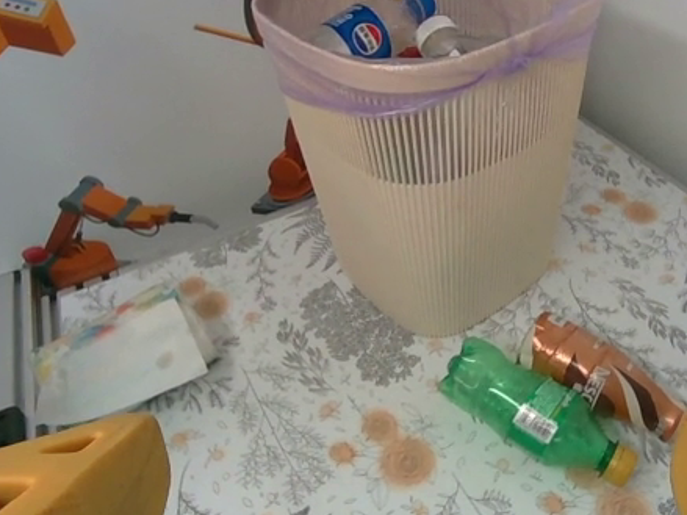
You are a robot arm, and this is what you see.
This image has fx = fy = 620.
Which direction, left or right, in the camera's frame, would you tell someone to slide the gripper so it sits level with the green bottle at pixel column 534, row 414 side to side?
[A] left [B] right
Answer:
[B]
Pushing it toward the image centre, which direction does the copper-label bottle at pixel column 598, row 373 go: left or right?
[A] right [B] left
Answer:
[B]
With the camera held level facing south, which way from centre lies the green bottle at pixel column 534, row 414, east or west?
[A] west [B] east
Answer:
[A]
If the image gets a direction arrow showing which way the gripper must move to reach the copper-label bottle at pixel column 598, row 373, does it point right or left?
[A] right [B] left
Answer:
[A]
